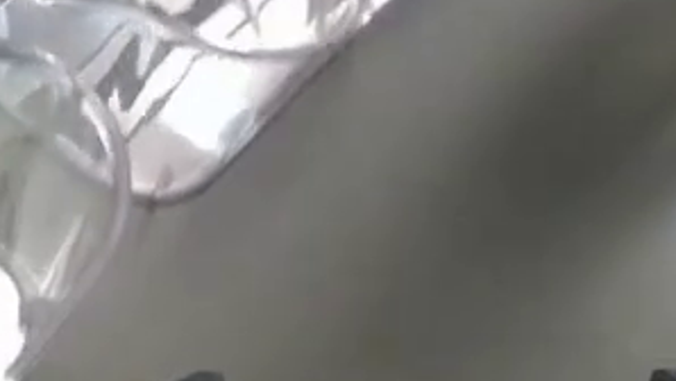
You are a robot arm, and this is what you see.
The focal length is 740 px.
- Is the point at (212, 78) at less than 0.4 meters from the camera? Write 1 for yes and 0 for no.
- 1
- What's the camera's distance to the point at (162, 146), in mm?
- About 263 millimeters
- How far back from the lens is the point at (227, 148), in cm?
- About 27.3 centimeters
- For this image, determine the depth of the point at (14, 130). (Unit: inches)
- About 9.6 inches
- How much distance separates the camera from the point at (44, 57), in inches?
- About 10.1 inches
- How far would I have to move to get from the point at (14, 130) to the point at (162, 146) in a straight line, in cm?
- About 4.7 centimeters
